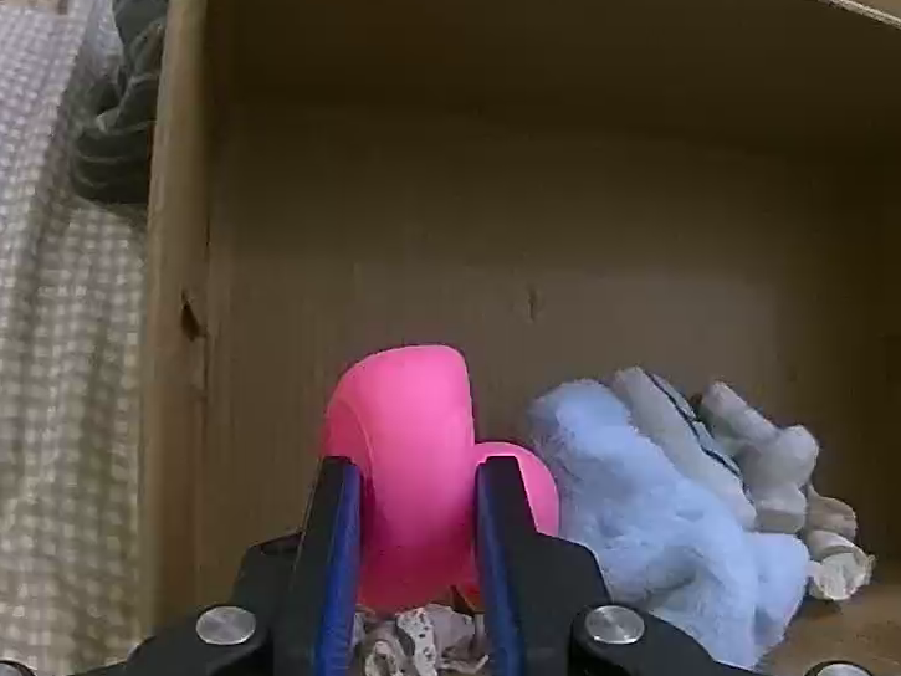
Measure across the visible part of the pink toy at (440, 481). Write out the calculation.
True size ≈ 4.3 cm
Opposite edges: (407, 347), (468, 589)
Apparent size = √((468 − 407)² + (589 − 347)²) = 250 px
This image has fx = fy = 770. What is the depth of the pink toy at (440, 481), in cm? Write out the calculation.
Depth = focal length × true size / apparent size = 770 × 4.3 / 250 = 13.2 cm
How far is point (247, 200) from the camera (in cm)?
24.0
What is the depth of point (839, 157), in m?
0.29
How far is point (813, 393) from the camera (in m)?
0.27
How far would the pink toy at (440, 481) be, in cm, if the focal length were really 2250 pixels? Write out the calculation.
Depth = focal length × true size / apparent size = 2250 × 4.3 / 250 = 38.7 cm
